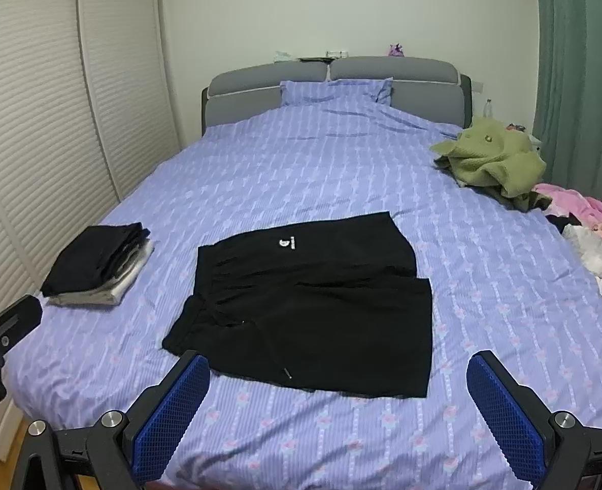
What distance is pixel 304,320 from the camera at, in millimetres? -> 585 mm.
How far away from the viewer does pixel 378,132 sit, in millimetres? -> The camera is 1509 mm from pixel 378,132.
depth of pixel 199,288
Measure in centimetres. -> Pixel 199,288 sits about 69.7 cm away.
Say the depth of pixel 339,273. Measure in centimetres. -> Somewhere near 66.6 cm.
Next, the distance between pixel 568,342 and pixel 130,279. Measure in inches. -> 41.7 in
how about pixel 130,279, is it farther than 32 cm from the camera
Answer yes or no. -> Yes.
